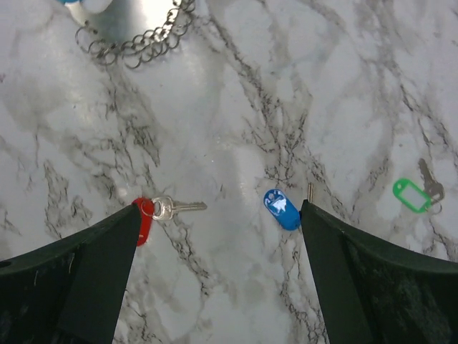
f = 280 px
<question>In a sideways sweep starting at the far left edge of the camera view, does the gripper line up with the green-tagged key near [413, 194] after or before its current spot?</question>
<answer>after</answer>
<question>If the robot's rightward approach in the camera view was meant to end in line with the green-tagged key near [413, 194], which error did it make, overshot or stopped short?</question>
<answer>stopped short</answer>
